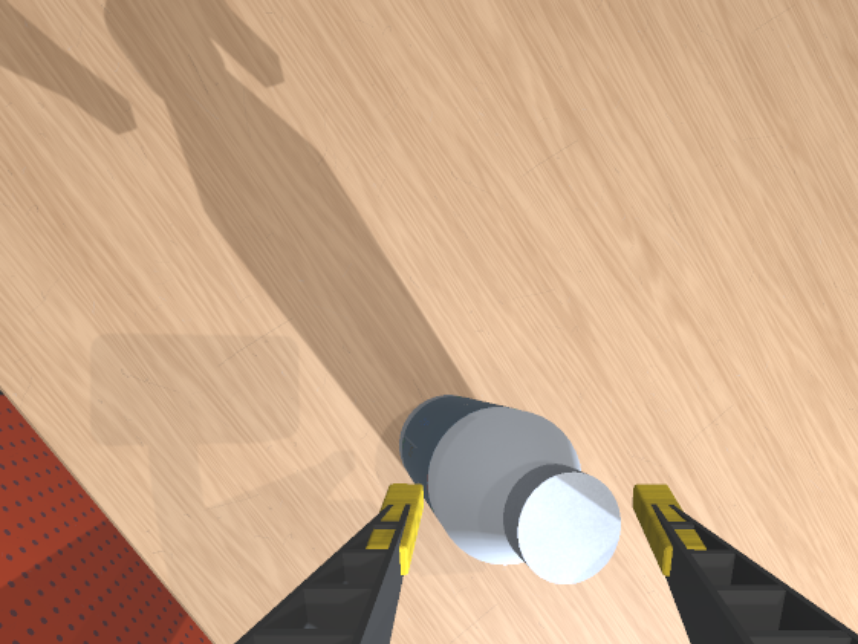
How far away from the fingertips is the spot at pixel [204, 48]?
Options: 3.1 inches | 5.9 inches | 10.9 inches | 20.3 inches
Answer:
10.9 inches
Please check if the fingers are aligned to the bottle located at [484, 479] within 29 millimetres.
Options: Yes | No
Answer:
Yes
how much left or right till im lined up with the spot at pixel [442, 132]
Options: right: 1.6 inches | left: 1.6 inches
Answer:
left: 1.6 inches
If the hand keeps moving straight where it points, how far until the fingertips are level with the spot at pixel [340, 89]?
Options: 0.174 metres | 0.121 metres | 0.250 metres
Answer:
0.174 metres
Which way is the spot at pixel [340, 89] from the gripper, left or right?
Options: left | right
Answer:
left
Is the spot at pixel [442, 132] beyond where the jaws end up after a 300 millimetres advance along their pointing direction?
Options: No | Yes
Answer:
No
